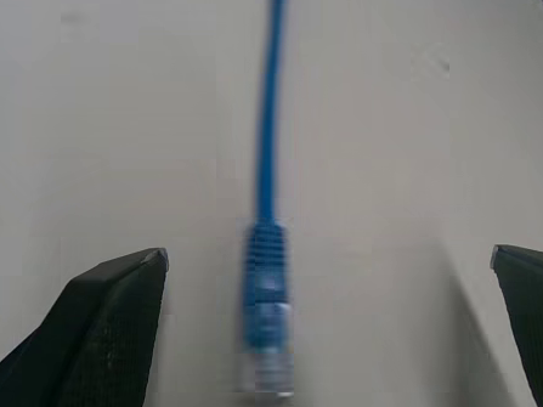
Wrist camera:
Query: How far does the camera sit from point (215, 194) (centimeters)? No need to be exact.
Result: Approx. 12 centimeters.
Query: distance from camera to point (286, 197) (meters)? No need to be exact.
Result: Approx. 0.12 meters.
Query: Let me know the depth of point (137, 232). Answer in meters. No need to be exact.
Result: Approx. 0.11 meters.
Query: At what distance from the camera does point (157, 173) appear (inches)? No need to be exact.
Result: Approx. 5 inches.
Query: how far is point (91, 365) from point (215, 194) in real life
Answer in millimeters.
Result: Approx. 56 millimeters.
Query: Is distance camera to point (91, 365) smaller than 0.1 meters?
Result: Yes.
